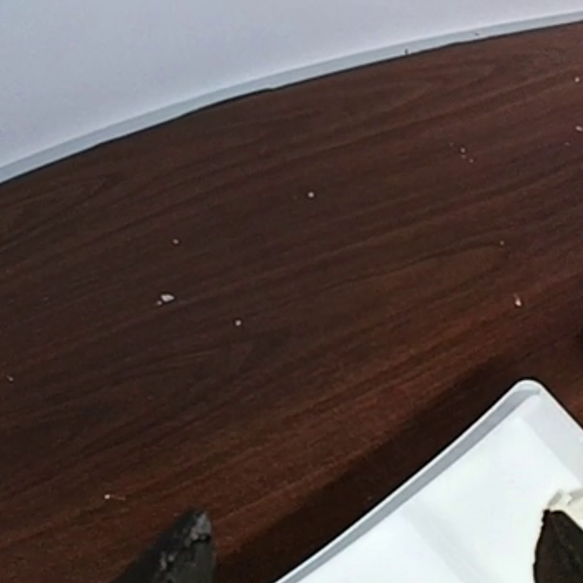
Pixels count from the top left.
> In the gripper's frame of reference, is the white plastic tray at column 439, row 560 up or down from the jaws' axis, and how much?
Down: 7.7 inches
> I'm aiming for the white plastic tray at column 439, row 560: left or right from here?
Right
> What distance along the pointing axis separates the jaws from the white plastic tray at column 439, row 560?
5.0 inches
